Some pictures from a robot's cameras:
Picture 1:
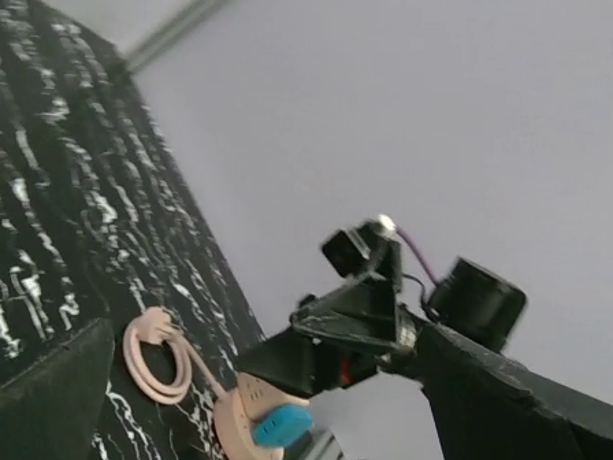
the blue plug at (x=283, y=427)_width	65 mm
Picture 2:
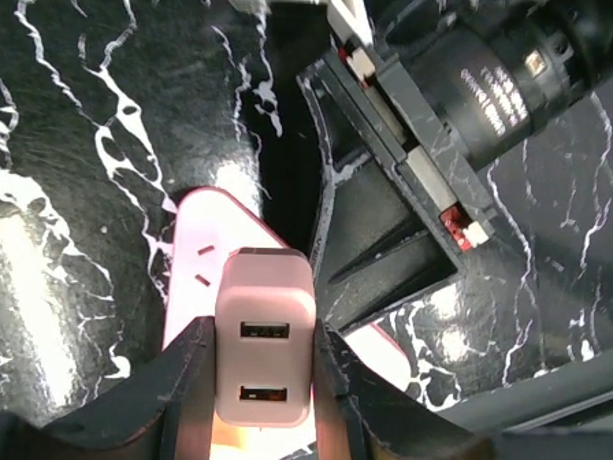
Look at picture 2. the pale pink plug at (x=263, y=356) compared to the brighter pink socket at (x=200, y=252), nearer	The pale pink plug
